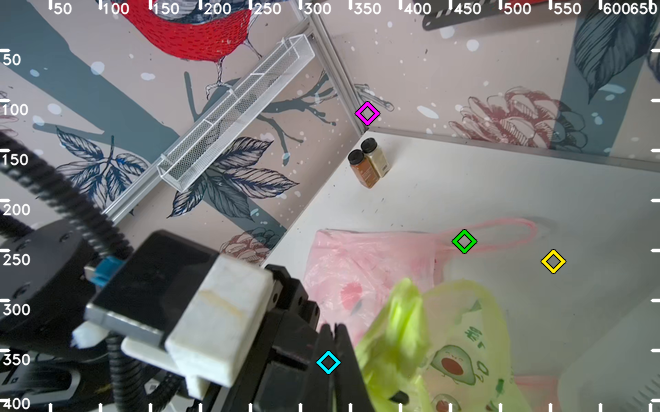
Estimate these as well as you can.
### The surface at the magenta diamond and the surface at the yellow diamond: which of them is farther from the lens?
surface at the magenta diamond

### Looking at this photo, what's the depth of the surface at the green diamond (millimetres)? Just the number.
464

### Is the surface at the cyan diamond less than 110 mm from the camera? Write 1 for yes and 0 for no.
1

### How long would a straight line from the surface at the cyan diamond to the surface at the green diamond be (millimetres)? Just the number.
474

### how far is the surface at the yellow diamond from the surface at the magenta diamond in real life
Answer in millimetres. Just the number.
643

